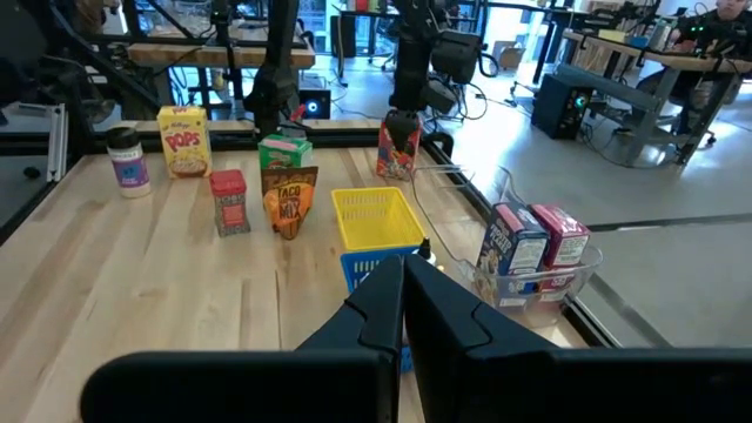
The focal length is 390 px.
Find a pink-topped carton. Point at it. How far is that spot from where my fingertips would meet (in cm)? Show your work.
Where the fingertips would meet: at (411, 277), depth ≈ 10.9 cm
Pink-topped carton: at (559, 240), depth ≈ 42.7 cm
Ahead = object depth - fingertip depth = 42.7 - 10.9 = 31.8 cm
Right of the fingertips ≈ 19.7 cm
Down from the fingertips ≈ 1.3 cm
Distance = sqrt(ahead^2 + right^2 + down^2) = sqrt(31.8^2 + 19.7^2 + 1.3^2) = 37.4 cm
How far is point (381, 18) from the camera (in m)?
3.860
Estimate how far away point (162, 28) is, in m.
1.687
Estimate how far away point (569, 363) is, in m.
0.036
